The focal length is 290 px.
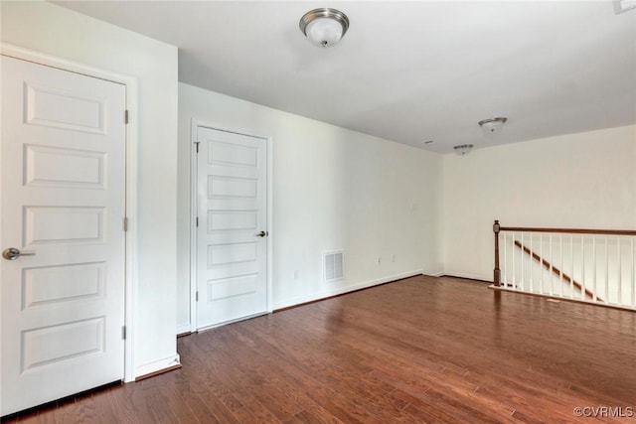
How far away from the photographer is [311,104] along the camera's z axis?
3.48 meters

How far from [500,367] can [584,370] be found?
0.62 metres

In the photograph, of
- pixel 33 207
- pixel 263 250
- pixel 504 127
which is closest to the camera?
pixel 33 207

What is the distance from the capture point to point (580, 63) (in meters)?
2.44

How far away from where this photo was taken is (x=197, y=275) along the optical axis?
9.82 ft

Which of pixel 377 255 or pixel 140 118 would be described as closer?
pixel 140 118

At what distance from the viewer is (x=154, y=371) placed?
85.2 inches

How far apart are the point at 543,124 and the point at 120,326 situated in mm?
5503

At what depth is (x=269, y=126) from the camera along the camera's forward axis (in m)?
3.59

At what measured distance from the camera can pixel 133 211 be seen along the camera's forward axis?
6.88ft

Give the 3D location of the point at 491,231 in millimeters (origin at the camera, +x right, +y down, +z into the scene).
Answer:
(3368, 386, 5621)

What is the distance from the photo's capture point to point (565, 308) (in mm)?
3703

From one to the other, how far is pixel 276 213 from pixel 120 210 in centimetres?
182

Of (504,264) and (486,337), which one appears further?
(504,264)

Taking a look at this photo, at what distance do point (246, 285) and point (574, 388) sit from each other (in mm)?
2951

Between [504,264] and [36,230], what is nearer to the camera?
[36,230]

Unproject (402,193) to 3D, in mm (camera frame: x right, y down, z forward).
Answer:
(1601, -356, 5453)

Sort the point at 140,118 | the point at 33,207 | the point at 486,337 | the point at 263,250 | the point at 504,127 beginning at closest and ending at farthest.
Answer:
1. the point at 33,207
2. the point at 140,118
3. the point at 486,337
4. the point at 263,250
5. the point at 504,127

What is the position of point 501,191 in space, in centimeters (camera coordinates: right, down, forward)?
(348, -40, 549)

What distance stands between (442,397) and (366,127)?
3.57 meters

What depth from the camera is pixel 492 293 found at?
4469 mm

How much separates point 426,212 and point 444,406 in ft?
15.0

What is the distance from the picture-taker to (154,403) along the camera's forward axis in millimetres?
1842
